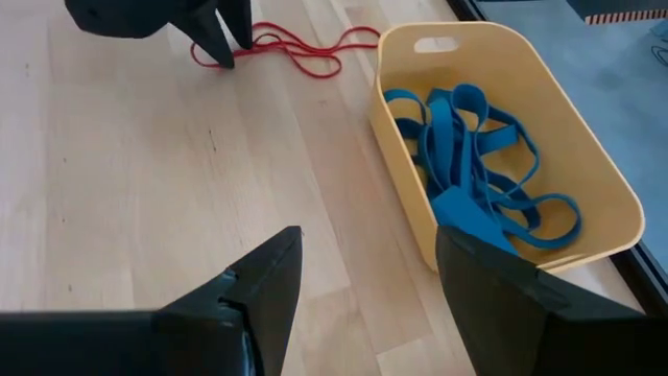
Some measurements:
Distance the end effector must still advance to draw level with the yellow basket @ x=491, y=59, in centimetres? 23.1 cm from the fingertips.
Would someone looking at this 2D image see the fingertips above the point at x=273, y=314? Yes.
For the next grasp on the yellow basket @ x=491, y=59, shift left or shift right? For the yellow basket @ x=491, y=59, it's right.
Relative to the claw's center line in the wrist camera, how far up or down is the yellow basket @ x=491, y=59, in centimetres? Just 5.6 cm up.
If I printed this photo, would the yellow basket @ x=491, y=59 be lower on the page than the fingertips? No.
